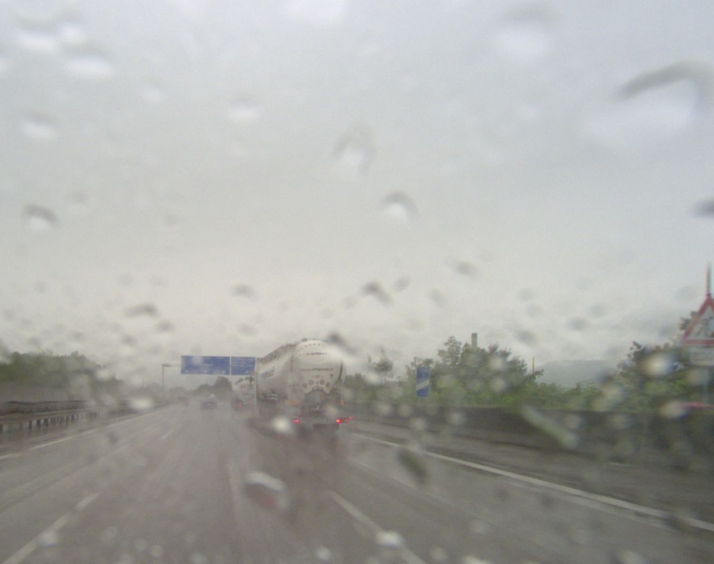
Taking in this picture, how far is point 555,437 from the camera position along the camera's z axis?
57.8ft

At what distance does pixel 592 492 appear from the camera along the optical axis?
9.64m

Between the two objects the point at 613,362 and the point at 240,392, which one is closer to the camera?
the point at 613,362

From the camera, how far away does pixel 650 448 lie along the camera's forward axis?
554 inches

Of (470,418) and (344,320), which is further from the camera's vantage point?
(470,418)

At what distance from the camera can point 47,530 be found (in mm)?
5488

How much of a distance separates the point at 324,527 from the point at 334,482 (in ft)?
5.54

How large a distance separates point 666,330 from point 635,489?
3.42 m

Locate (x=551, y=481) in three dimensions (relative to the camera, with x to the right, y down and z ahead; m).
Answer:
(3.25, 3.46, 10.70)

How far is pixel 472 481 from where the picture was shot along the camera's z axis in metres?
28.3

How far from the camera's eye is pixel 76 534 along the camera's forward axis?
5402mm

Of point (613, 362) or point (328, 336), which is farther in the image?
point (328, 336)

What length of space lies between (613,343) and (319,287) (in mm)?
10089

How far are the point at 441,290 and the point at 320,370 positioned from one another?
10.5 m

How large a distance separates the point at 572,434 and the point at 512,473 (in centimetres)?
573

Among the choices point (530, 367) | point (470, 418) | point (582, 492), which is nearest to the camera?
point (582, 492)

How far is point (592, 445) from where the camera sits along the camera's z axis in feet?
52.3

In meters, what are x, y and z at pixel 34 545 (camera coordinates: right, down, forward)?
(-3.22, 2.57, 4.87)

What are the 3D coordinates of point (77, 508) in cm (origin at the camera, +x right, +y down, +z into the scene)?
(-379, 298, 686)

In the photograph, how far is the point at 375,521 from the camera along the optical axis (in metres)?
6.77

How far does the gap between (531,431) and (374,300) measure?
12714mm

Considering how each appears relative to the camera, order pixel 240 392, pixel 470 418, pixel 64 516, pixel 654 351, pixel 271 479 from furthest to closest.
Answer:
pixel 240 392
pixel 470 418
pixel 271 479
pixel 654 351
pixel 64 516

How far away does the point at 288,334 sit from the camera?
70.1 ft
